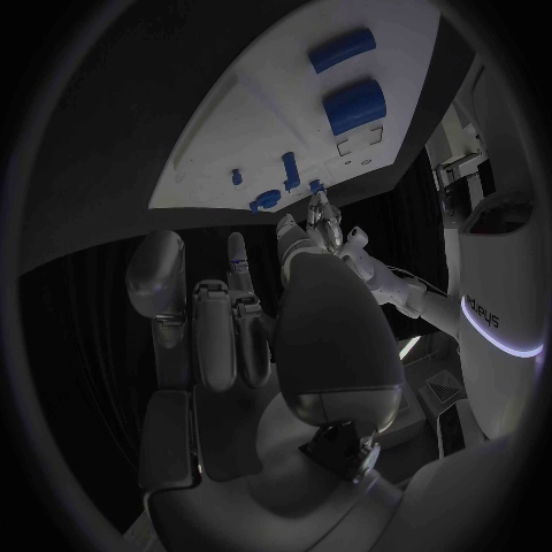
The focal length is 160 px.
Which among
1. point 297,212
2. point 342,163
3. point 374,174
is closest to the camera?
point 342,163

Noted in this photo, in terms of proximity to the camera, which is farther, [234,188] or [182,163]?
[234,188]

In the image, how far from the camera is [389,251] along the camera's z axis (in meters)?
1.235

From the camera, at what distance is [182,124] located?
0.102m

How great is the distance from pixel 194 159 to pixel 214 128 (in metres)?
0.038

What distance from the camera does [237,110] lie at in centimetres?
9.5

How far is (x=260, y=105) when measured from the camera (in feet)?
0.317

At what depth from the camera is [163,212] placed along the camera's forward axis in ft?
0.765

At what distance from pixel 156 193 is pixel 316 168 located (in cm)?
26.7

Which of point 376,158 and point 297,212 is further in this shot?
point 297,212

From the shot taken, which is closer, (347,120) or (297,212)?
(347,120)

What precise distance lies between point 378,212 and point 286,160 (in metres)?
1.473

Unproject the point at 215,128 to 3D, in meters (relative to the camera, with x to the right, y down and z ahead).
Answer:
(-0.047, -0.099, 0.103)

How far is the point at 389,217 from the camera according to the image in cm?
113.8

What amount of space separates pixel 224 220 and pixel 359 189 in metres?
0.462

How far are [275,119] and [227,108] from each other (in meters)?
0.048

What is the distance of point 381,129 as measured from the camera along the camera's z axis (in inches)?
5.18

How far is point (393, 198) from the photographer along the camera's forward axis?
3.436ft

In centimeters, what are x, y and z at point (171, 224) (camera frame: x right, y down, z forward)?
(-22.2, -9.0, 29.7)

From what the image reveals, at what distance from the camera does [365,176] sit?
0.352 meters

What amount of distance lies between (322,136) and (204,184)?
0.173 meters

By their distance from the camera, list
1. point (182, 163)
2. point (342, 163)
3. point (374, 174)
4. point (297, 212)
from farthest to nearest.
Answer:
point (297, 212) → point (374, 174) → point (342, 163) → point (182, 163)

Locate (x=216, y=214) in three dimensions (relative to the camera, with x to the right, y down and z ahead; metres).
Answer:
(-0.135, -0.119, 0.355)
